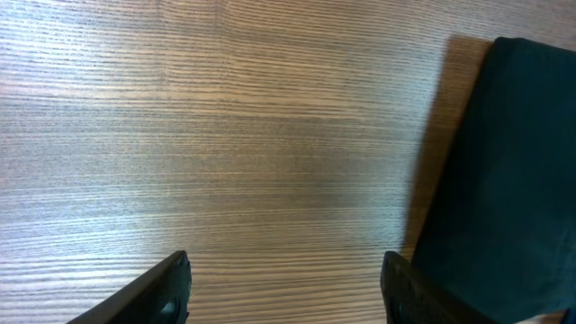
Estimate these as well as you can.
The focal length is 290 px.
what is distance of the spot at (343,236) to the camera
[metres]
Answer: About 0.274m.
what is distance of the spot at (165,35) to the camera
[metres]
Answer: About 0.190m.
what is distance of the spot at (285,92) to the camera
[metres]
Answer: About 0.219m.
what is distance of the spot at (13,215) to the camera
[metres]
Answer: About 0.207m.
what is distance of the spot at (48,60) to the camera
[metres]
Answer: About 0.181m.
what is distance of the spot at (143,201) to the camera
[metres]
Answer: About 0.223m.
